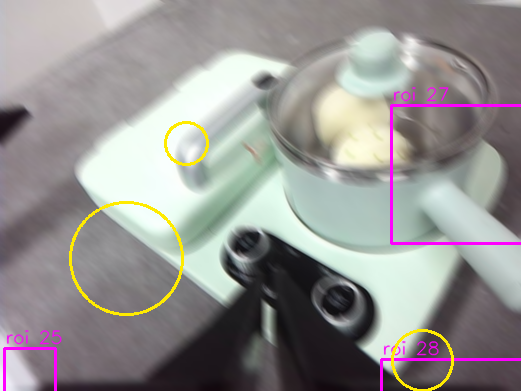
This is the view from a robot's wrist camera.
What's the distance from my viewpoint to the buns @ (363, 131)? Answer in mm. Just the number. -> 288
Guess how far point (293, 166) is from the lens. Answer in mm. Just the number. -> 264
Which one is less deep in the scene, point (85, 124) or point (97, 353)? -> point (97, 353)
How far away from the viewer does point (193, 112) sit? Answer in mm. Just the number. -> 406
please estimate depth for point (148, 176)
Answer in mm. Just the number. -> 350
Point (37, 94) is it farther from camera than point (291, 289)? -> Yes.
